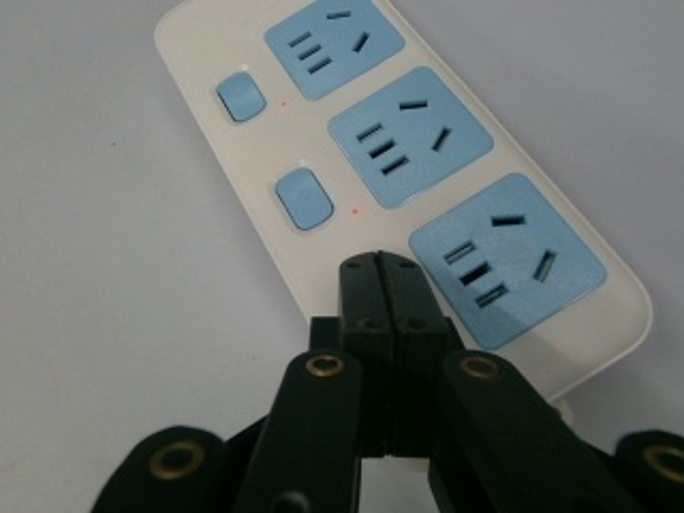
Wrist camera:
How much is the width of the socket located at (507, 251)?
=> Close to 3.4 centimeters.
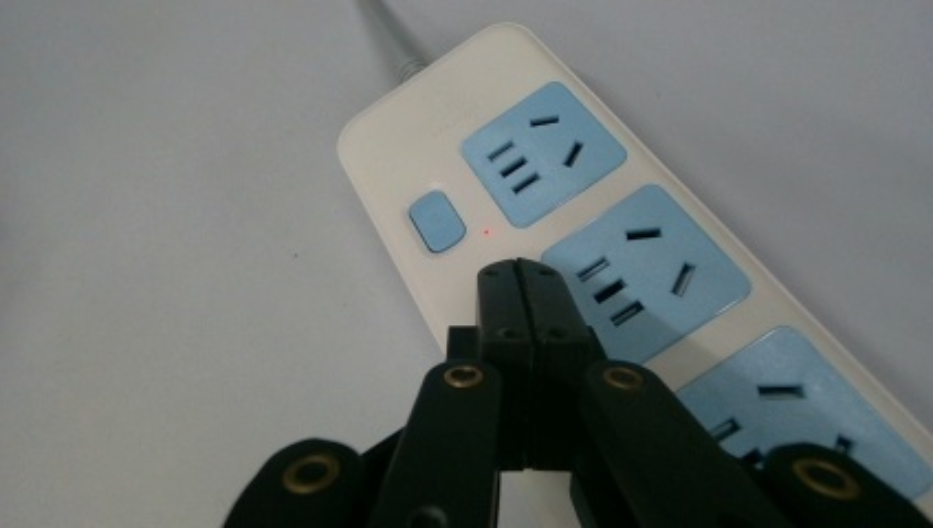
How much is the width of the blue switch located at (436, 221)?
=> Close to 1.1 centimeters.
